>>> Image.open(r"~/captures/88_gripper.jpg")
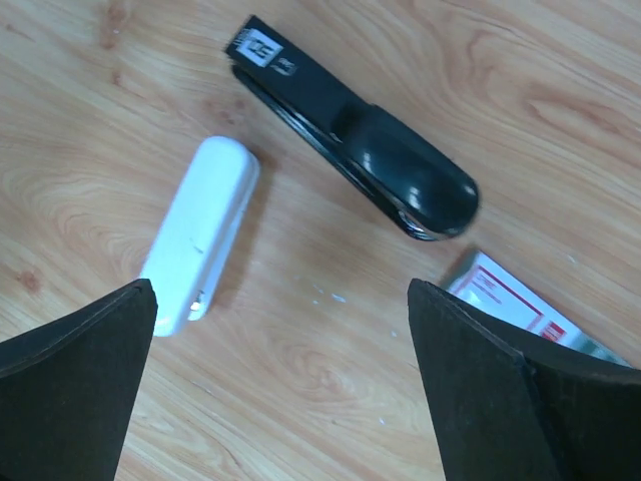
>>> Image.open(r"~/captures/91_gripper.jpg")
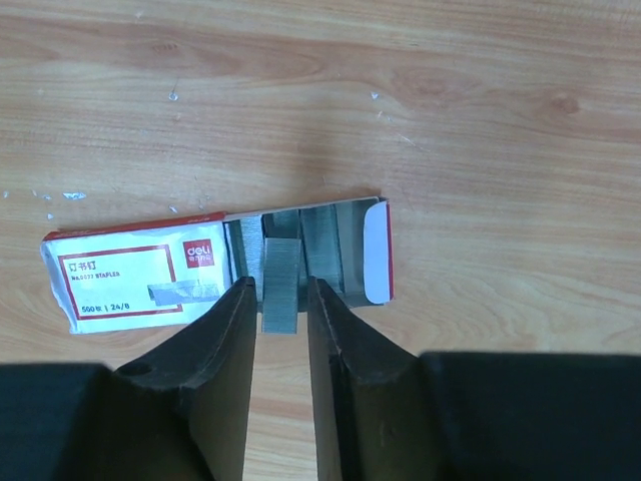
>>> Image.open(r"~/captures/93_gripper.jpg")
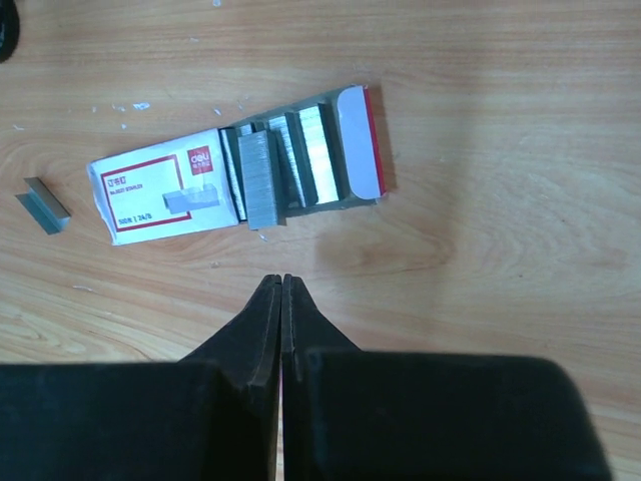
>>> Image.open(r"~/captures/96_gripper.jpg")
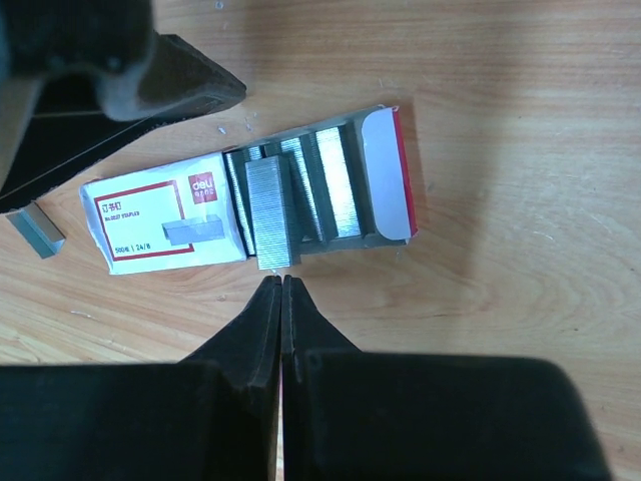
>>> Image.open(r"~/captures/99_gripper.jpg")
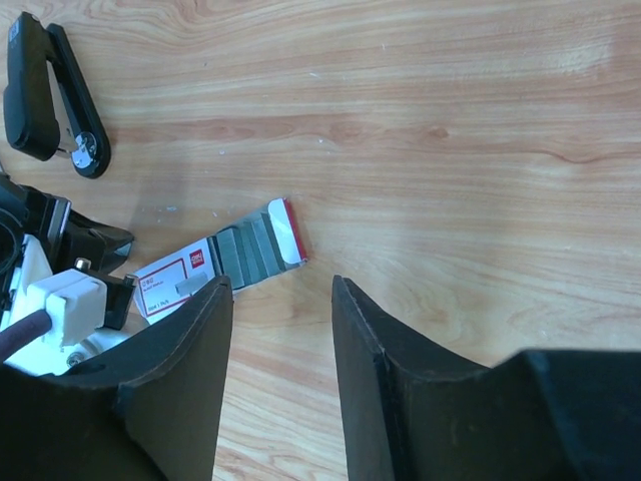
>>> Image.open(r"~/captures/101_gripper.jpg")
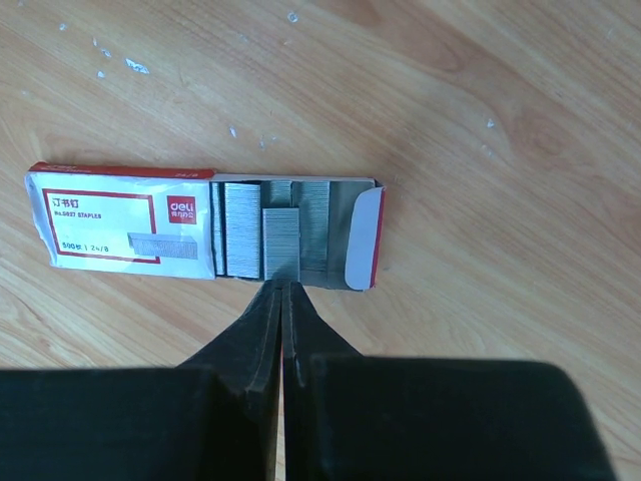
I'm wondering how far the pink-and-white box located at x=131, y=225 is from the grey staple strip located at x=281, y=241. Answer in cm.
It comes to 5.4 centimeters.
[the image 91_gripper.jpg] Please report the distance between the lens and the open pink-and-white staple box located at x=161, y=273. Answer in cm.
Depth: 15.2 centimeters.
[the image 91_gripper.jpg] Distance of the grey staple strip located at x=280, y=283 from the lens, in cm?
14.6 centimeters, roughly.
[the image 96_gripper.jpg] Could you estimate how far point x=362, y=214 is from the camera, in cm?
Close to 13.5 centimeters.
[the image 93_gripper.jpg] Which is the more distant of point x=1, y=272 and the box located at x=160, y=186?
Point x=1, y=272 is deeper.
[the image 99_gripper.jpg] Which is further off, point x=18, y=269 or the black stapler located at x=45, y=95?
The black stapler located at x=45, y=95, by depth.
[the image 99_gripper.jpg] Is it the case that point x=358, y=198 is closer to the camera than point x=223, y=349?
no
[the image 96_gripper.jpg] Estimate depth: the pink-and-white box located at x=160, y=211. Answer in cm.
About 15.3 centimeters from the camera.
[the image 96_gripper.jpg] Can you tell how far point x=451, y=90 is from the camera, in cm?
Depth: 12.5 centimeters.
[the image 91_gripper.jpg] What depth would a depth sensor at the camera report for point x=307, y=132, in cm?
It's roughly 15.1 centimeters from the lens.
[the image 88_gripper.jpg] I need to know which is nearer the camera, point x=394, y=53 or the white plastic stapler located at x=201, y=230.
The white plastic stapler located at x=201, y=230 sits closer.
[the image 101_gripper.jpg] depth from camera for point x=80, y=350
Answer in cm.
About 19.0 centimeters from the camera.
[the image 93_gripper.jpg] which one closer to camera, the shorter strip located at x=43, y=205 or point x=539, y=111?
Should be point x=539, y=111.
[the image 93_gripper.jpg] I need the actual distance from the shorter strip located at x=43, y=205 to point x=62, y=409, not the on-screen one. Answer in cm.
About 21.6 centimeters apart.
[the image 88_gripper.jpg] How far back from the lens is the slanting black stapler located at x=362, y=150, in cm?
It's roughly 18.5 centimeters from the lens.
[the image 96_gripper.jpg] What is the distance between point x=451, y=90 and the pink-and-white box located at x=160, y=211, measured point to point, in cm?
Straight line: 10.4 centimeters.
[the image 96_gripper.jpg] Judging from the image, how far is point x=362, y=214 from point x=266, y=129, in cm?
Looks like 4.4 centimeters.
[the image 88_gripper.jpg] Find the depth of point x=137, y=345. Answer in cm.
Looks like 12.6 centimeters.
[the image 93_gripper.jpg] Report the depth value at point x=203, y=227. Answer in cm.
Roughly 17.2 centimeters from the viewpoint.
